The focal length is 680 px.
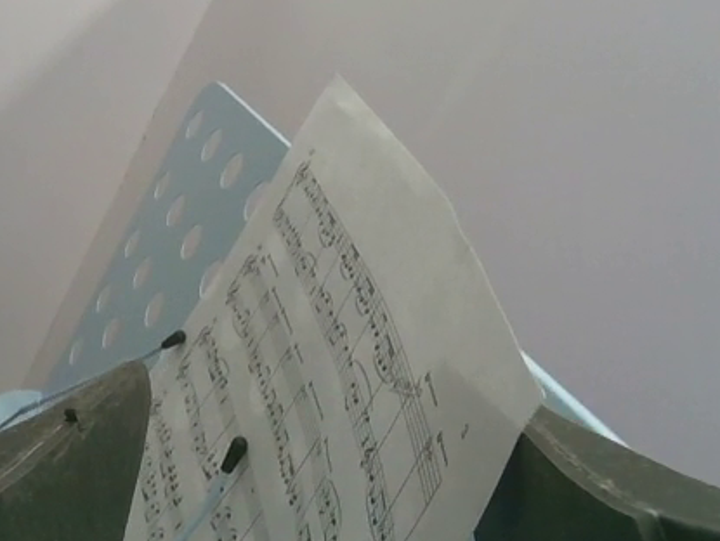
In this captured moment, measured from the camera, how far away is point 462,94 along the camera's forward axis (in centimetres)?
71.3

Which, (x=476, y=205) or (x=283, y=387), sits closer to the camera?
(x=283, y=387)

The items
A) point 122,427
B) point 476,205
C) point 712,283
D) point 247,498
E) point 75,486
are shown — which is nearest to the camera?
point 75,486

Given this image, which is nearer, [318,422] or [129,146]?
[318,422]

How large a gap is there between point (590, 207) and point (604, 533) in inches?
23.49

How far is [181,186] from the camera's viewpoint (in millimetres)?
389

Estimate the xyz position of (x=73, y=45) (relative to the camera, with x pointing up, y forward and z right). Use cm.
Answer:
(27.3, 80.4, -34.8)

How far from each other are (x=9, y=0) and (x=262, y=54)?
295mm

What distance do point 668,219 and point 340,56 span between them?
0.400m

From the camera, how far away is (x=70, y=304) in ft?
3.302

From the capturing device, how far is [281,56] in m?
0.840

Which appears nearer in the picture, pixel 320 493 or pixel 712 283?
pixel 320 493

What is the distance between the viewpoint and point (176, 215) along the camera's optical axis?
0.379m

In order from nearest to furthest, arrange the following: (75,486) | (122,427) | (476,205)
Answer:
(75,486) → (122,427) → (476,205)

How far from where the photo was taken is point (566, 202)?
0.648 m

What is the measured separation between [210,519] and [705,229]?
1.640 feet

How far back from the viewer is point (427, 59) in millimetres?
737

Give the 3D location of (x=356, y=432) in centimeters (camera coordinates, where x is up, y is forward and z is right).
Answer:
(-4.6, 19.3, -0.1)

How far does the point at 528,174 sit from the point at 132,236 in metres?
0.396

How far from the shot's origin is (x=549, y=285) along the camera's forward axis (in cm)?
64.8

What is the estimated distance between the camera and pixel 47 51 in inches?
30.91

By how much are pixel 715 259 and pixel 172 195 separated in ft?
1.462

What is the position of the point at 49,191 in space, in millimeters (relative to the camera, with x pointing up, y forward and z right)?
(107, 888, -419)
